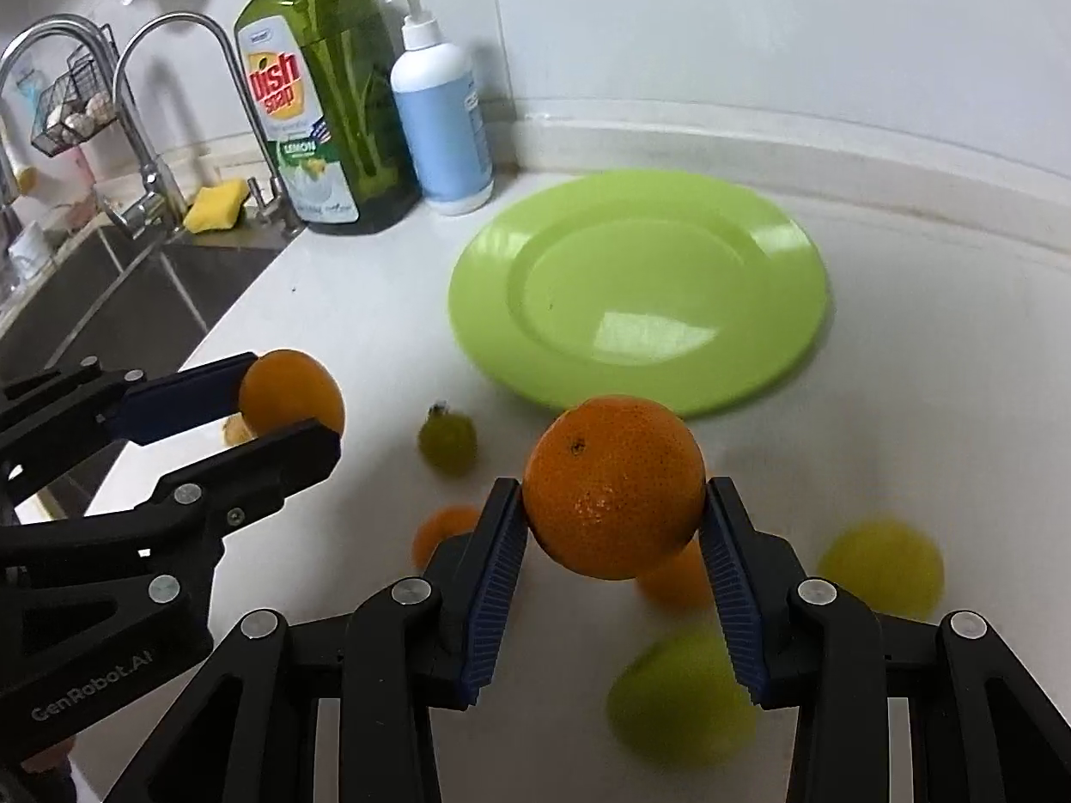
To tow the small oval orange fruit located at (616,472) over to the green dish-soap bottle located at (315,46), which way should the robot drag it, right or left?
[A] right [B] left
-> [B] left
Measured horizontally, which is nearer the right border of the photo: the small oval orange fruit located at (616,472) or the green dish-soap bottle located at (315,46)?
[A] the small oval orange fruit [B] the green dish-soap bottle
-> [A] the small oval orange fruit
